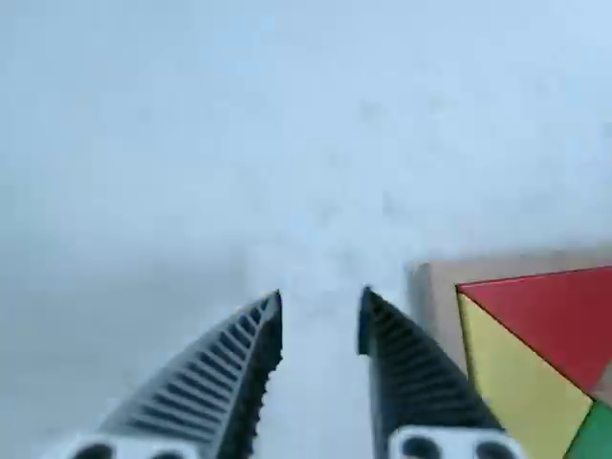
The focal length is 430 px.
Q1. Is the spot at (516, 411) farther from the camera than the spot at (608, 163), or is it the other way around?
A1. The spot at (608, 163)

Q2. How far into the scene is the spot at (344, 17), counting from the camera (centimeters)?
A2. 17.4 cm

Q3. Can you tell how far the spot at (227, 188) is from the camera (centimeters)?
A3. 15.9 cm

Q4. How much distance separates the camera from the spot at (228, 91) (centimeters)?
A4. 16.3 cm

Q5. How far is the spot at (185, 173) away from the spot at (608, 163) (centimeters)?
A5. 17.6 cm

